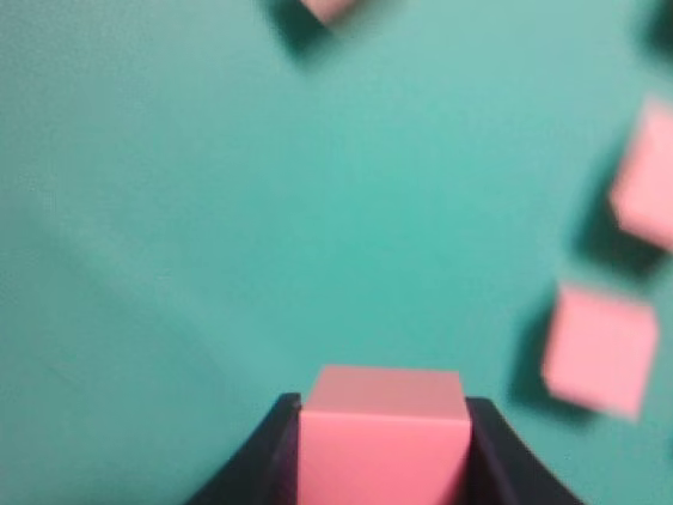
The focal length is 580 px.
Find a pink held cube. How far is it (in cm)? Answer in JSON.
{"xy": [380, 474], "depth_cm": 10.4}
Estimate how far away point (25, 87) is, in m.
0.26
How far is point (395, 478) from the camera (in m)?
0.10
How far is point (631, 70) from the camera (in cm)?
19.8
